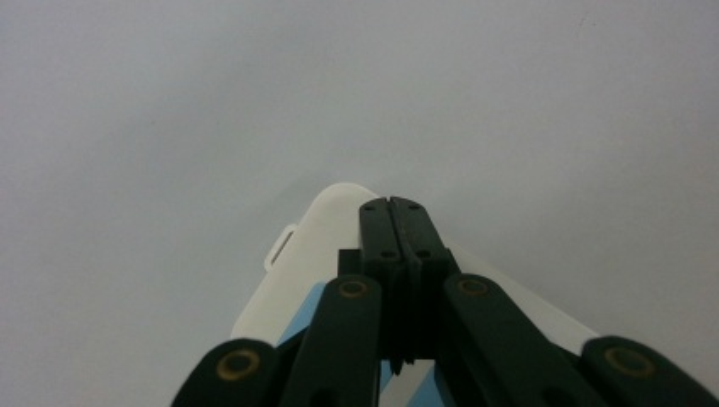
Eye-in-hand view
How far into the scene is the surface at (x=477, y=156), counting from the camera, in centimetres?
I'd estimate 14.2 centimetres.

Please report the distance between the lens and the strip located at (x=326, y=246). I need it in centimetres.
Somewhere near 11.5 centimetres.

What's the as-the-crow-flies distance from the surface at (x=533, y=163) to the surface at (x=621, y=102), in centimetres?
Approximately 4.1 centimetres.

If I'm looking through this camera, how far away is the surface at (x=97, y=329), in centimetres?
It's roughly 15.1 centimetres from the lens.

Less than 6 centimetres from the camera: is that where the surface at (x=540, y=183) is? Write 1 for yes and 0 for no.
0

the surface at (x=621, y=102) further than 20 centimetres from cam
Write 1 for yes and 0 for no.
0

